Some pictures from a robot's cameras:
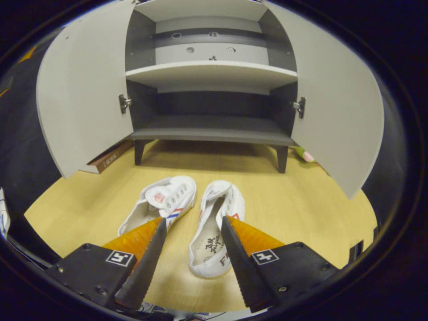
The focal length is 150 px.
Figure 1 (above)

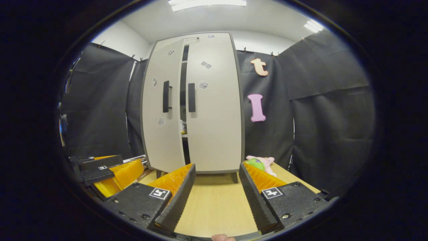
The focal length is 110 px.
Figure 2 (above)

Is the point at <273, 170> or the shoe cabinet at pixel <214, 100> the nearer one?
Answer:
the shoe cabinet at pixel <214, 100>
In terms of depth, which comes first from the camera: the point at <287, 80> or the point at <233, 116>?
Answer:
the point at <233, 116>
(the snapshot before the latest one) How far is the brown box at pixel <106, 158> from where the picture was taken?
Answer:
about 0.389 m
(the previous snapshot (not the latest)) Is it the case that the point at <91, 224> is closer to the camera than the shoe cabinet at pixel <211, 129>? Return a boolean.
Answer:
true
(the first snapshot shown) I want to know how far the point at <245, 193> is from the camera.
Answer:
about 0.329 m
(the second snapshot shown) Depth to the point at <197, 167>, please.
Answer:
about 0.459 m
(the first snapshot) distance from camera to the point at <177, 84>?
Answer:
about 0.458 m
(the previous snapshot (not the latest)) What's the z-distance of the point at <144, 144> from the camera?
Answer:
about 0.388 m
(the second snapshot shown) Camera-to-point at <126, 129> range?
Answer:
about 0.685 m
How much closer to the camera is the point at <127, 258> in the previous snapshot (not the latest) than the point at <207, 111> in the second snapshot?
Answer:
0.397 m
